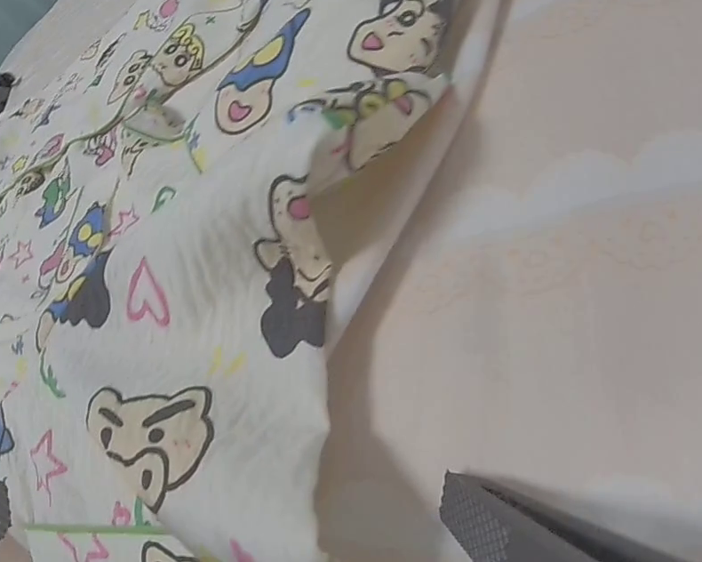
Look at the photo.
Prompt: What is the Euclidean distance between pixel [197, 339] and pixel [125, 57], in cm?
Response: 30.9

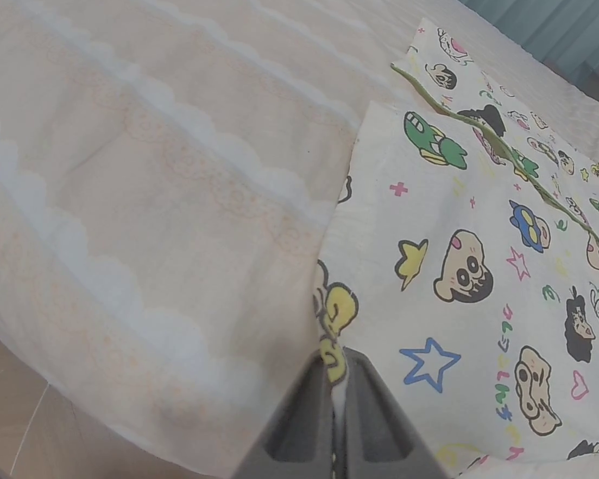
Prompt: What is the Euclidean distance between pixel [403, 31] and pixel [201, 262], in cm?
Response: 37.3

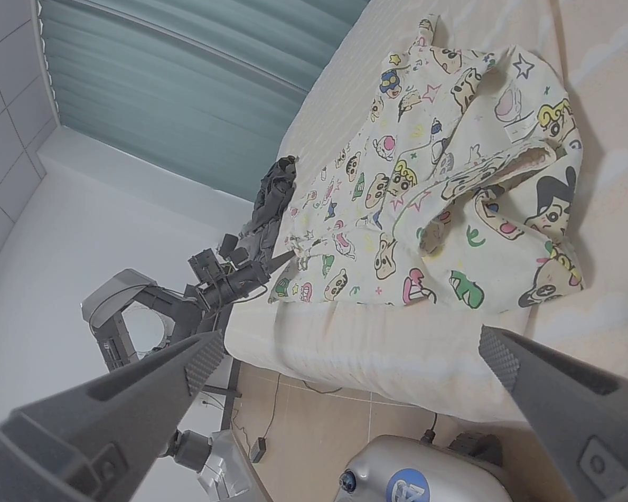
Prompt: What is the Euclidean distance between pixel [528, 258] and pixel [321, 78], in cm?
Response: 144.1

